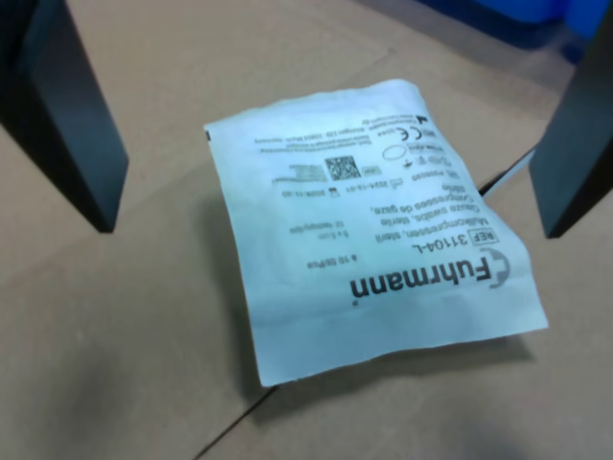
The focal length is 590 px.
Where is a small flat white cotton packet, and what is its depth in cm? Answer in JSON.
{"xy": [369, 231], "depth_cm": 14.6}
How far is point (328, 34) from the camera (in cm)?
25.9
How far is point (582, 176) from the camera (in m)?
0.097
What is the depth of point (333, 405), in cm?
14.3
